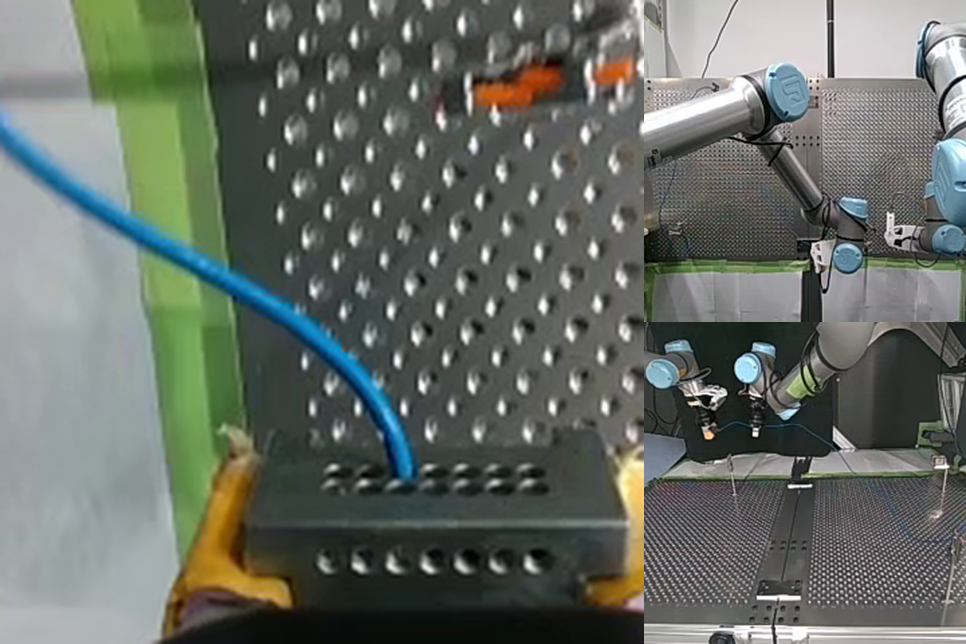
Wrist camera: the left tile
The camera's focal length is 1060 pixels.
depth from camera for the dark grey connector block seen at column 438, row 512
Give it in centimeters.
11.0 centimeters

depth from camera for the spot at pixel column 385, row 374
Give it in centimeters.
42.1 centimeters

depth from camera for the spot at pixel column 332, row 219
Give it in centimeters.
40.7 centimeters

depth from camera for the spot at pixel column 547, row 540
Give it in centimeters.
10.7 centimeters

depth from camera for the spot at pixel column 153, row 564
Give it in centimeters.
49.7 centimeters

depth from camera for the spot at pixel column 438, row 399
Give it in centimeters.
41.4 centimeters

